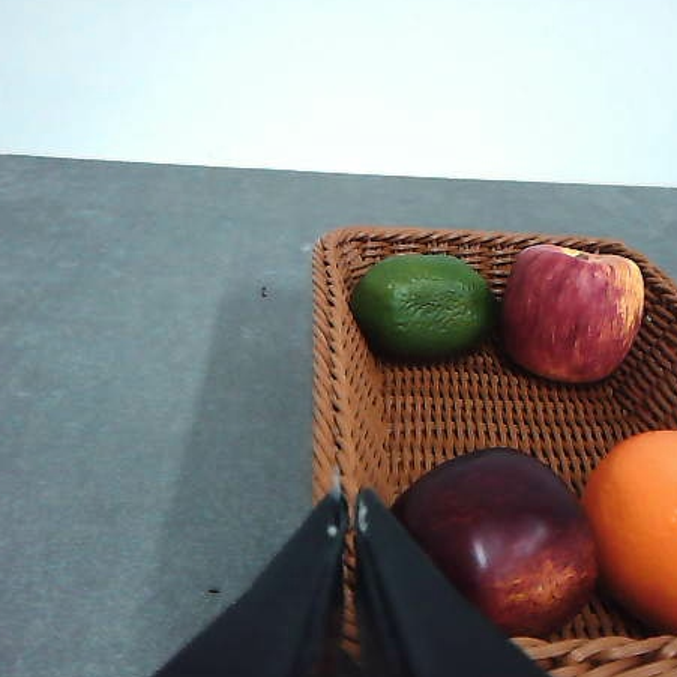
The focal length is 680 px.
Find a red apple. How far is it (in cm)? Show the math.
Location: (571, 300)
Edges: (503, 304), (638, 326)
Span in pixels = √((638 - 503)² + (326 - 304)²) = 137 px
Real span ≈ 6.8 cm
Distance = focal length × real span / span in pixels = 680 × 6.8 / 137 = 33.8 cm
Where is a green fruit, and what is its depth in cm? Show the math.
Location: (421, 305)
Edges: (422, 255), (422, 359)
Span in pixels = 359 - 255 = 104 px
Real span ≈ 5.6 cm
Distance = focal length × real span / span in pixels = 680 × 5.6 / 104 = 36.6 cm
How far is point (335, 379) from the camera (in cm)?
27.3
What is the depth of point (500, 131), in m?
0.713
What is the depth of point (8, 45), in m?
0.648
